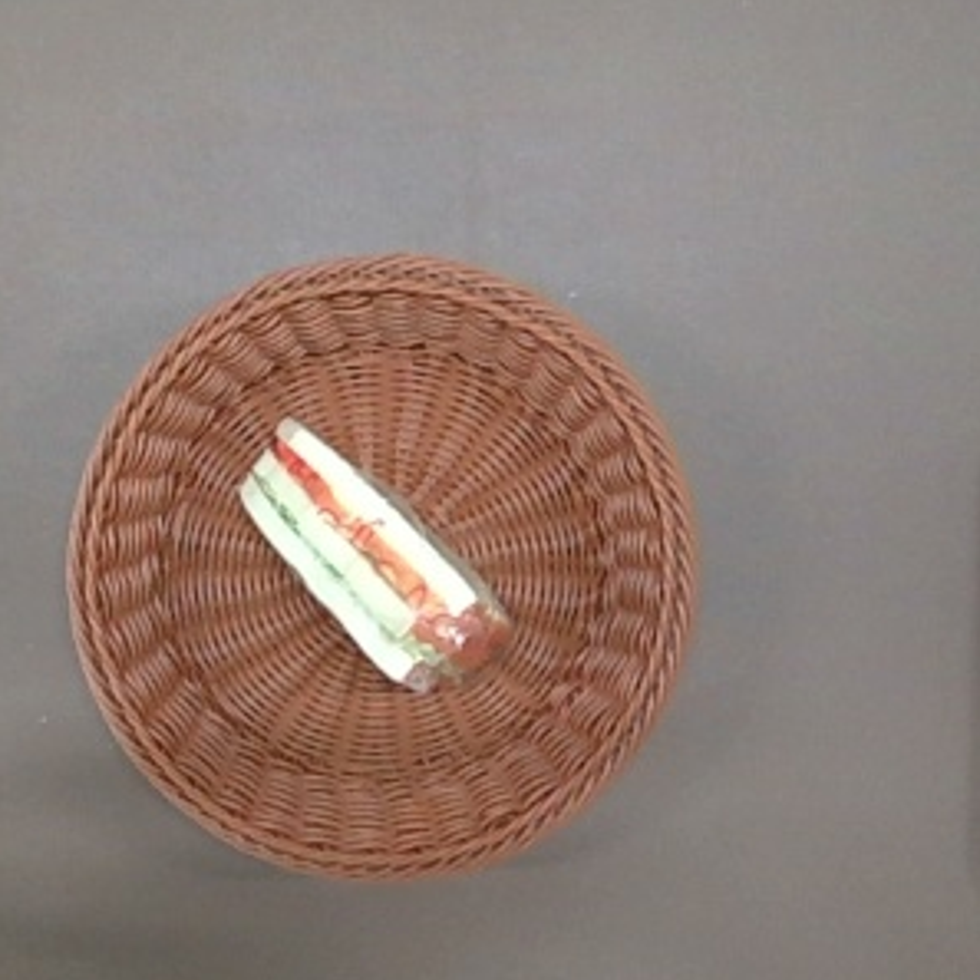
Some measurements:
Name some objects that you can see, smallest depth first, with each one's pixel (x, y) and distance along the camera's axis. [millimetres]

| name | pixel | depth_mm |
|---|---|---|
| packaged bread | [410, 605] | 546 |
| round brown wicker basket | [513, 430] | 599 |

